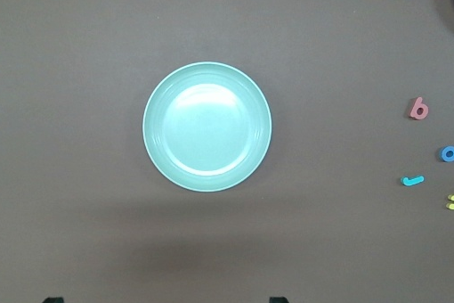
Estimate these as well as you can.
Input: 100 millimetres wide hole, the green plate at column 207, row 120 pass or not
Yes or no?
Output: No.
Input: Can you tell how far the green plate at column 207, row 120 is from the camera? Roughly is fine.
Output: About 549 millimetres from the camera.
